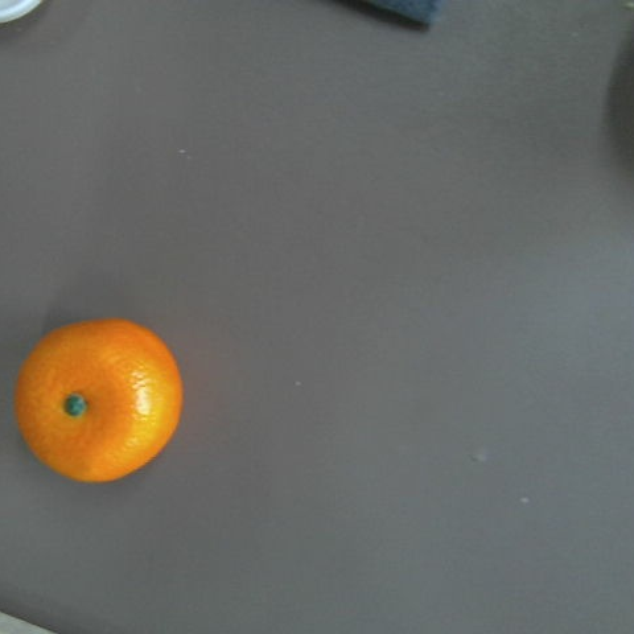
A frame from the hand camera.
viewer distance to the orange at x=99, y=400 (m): 0.254
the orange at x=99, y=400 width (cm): 7.2
